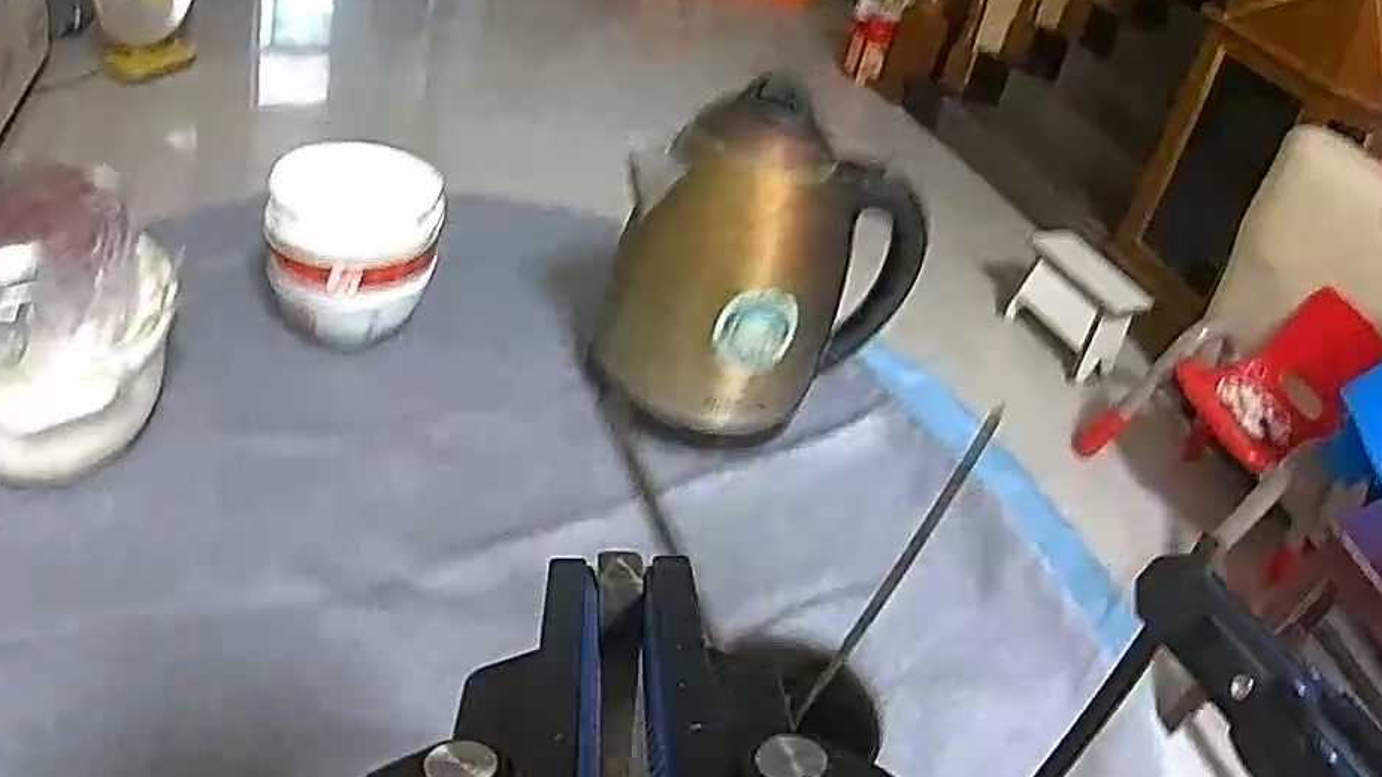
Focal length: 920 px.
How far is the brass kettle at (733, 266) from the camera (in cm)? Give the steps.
Actual size ≈ 20.6 cm
Opposite edges: (612, 388), (840, 160)
Apparent size = √((840 - 612)² + (388 - 160)²) = 322 px
Distance from the camera = focal length × actual size / apparent size = 920 × 20.6 / 322 = 58.9 cm
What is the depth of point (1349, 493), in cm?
113.9
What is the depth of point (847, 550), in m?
0.56
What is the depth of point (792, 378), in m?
0.59
